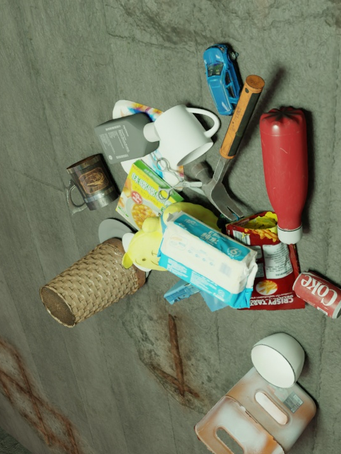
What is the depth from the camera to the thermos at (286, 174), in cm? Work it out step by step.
Opposite edges: (282, 106), (290, 243)
Physical size across the line of sight ≈ 23.0 cm
Size in the image = √((290 − 282)² + (243 − 106)²) = 137 px
Focal length ≈ 580 px
Distance = focal length × physical size / size in the image = 580 × 23.0 / 137 = 97.4 cm
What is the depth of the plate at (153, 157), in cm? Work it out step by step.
Opposite edges: (142, 104), (171, 186)
Physical size across the line of sight ≈ 18.2 cm
Size in the image = √((171 − 142)² + (186 − 104)²) = 87 px
Distance = focal length × physical size / size in the image = 580 × 18.2 / 87 = 121.3 cm
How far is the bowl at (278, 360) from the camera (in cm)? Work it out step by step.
Opposite edges: (279, 332), (279, 387)
Physical size across the line of sight ≈ 11.7 cm
Size in the image = 387 − 332 = 55 px
Distance = focal length × physical size / size in the image = 580 × 11.7 / 55 = 123.4 cm
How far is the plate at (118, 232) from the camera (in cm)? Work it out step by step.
Opposite edges: (97, 232), (149, 271)
Physical size across the line of sight ≈ 16.4 cm
Size in the image = √((149 − 97)² + (271 − 232)²) = 65 px
Distance = focal length × physical size / size in the image = 580 × 16.4 / 65 = 146.3 cm
